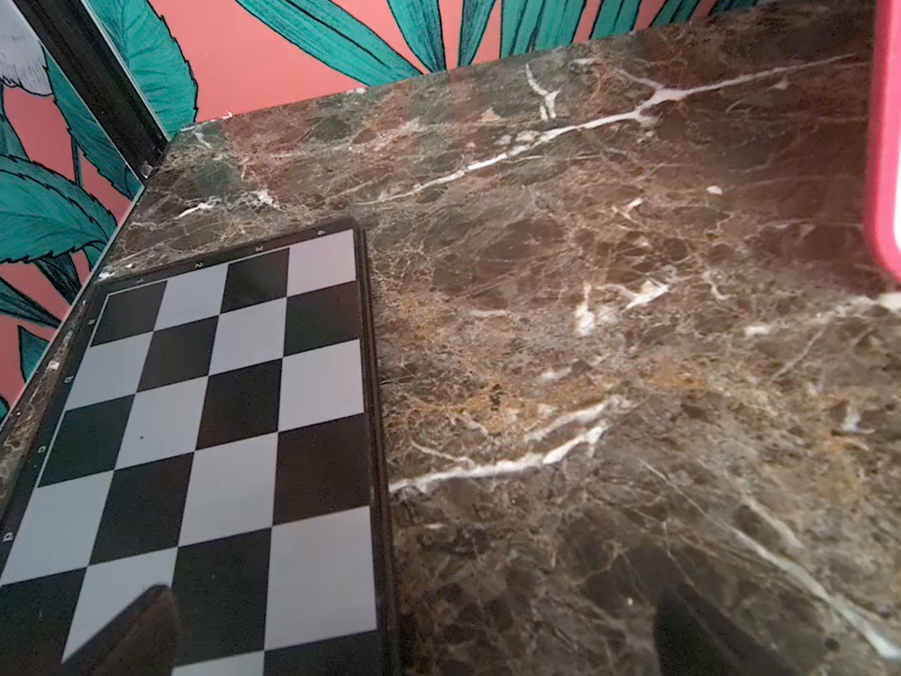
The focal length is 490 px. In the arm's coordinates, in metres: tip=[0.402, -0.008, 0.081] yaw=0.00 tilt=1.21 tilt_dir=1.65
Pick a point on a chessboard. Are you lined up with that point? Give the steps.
Chessboard: at (202, 479)
Where the gripper would land if lowered straight down: (463, 675)
Gap right in the image ≈ -0.083 m
Gap up in the image ≈ 0.052 m
Image right, in the arm's axes = (cos(yaw), sin(yaw)) = (cos(0.00), sin(0.00)) = (1.000, 0.000)
Image up, in the arm's axes = (-sin(yaw), cos(yaw)) = (0.000, 1.000)
Move = gap right · image right + gap up · image up = -0.083 · (1.000, 0.000) + 0.052 · (0.000, 1.000) = (-0.083, 0.052) m
Goal = tip + move = (0.402, -0.008) + (-0.083, 0.052) = (0.319, 0.044) m
Length of the move = √((-0.083)² + 0.052²) = 0.098 m
Lined up (within 0.02 m)? 0.098 ≥ 0.02, so no
